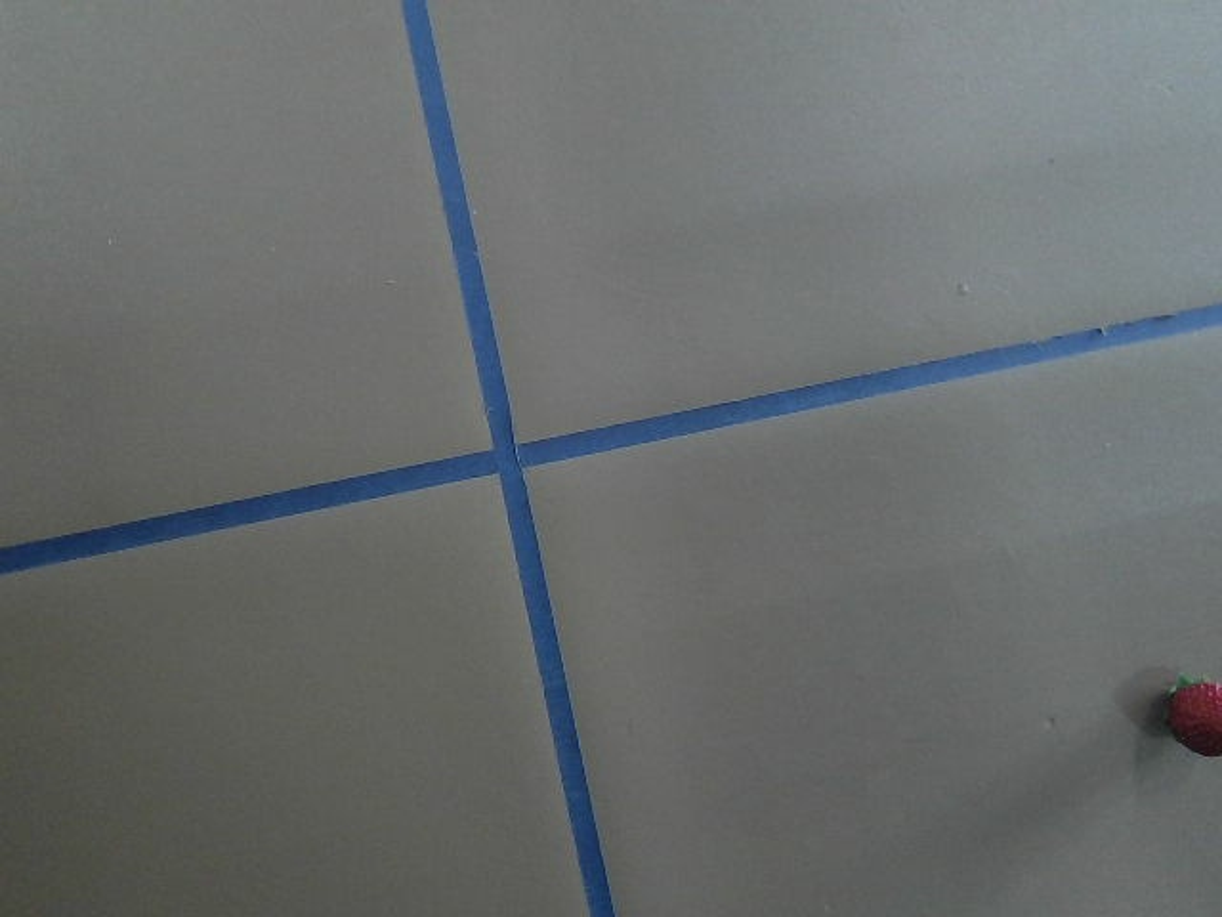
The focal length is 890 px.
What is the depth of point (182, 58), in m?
0.348
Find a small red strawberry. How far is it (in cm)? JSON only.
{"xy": [1194, 711], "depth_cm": 36.8}
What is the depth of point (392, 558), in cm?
35.3
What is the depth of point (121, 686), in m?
0.340
